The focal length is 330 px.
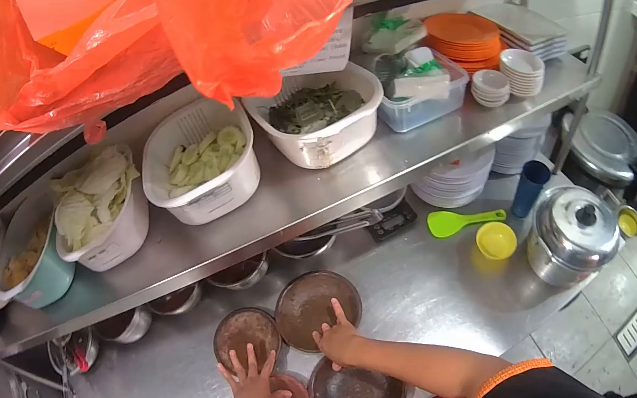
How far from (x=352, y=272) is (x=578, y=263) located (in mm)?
541

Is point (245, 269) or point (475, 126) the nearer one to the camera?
point (475, 126)

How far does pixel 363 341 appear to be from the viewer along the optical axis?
0.521m

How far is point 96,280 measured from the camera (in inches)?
19.15

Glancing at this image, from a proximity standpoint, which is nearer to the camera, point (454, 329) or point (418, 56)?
point (418, 56)

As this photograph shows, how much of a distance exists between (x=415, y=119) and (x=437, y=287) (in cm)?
41.8

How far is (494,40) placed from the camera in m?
0.543

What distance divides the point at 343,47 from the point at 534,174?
60.6cm

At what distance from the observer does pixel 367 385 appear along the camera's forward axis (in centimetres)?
60.9

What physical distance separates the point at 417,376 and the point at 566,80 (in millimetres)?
688

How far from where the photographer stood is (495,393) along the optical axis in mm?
291

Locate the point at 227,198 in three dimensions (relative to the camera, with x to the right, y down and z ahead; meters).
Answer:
(-0.136, 0.000, 0.478)

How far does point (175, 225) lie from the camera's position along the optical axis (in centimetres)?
53.0

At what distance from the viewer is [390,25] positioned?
52.4 cm

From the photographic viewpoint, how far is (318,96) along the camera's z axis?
578 millimetres

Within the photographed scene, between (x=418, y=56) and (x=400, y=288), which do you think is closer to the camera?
(x=418, y=56)

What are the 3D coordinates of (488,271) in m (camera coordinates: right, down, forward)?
(0.412, 0.182, 0.712)

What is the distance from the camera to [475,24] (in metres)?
0.545

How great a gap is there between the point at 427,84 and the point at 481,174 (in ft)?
1.213

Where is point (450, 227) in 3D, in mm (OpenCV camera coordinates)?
(336, 77, 791)

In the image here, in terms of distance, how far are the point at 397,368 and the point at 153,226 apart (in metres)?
0.472
